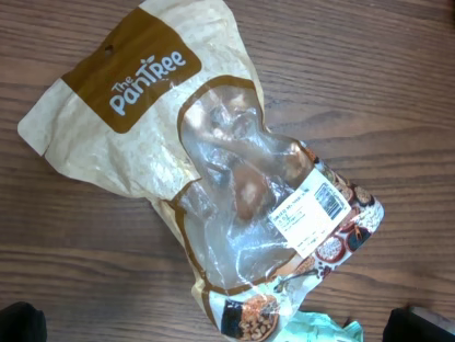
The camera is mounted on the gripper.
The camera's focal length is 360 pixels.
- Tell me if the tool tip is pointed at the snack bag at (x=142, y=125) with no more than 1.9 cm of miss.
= nope
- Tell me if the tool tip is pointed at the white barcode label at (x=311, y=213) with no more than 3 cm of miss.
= nope
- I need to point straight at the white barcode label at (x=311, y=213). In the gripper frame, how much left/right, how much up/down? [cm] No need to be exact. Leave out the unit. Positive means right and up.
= (7, -4)
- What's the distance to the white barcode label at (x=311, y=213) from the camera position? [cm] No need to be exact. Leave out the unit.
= 23
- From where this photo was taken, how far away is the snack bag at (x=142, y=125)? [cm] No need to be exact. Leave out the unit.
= 20
